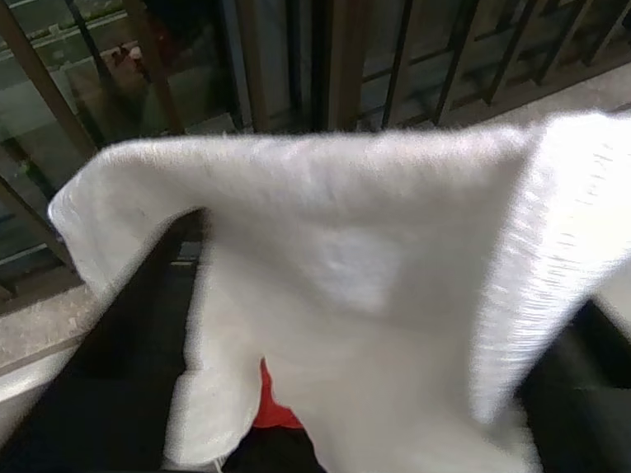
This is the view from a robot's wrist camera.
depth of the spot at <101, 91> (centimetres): 74.7
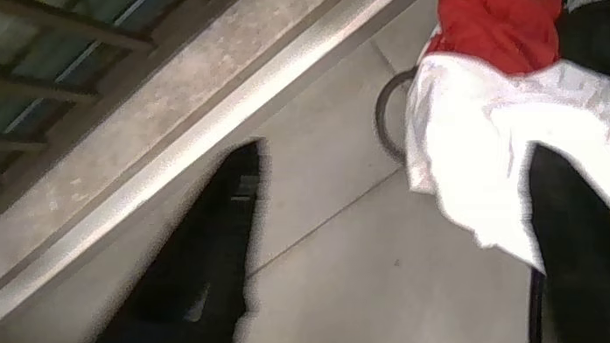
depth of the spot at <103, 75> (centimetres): 99.0
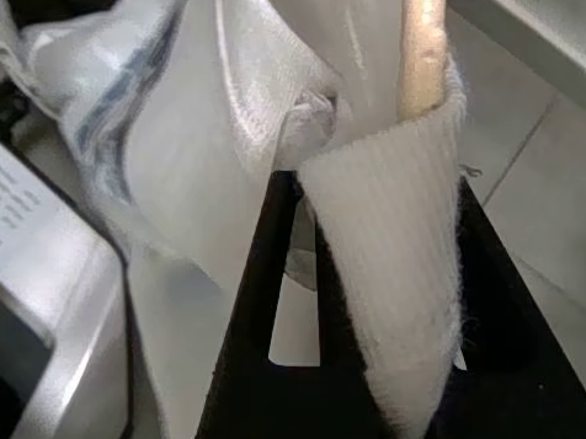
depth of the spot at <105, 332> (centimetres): 70.0
